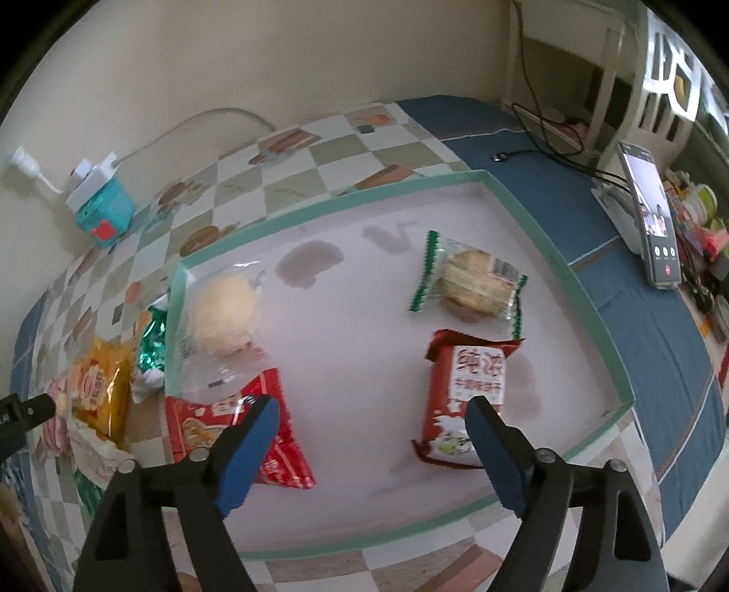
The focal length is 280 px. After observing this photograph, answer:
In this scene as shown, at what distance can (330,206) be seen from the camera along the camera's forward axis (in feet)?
0.705

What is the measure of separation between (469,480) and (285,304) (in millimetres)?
174

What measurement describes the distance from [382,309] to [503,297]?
0.083 metres

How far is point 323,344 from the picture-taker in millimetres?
186

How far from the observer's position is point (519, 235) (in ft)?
0.675

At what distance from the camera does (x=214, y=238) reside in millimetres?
253

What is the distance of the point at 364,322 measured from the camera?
0.627 feet

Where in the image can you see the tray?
(588, 295)

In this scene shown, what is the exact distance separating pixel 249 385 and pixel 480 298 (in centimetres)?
14.9

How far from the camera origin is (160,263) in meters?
0.249

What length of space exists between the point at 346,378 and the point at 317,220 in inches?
5.22

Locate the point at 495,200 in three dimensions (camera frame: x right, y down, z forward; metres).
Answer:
(0.115, -0.111, 0.221)

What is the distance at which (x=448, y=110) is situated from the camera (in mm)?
345

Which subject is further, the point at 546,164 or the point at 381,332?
the point at 546,164

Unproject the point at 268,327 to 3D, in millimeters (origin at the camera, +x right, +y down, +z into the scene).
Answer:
(-74, 4, 196)

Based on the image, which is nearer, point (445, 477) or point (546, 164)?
point (445, 477)

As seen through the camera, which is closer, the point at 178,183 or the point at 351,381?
the point at 351,381

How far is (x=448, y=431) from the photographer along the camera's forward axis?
13.0 cm
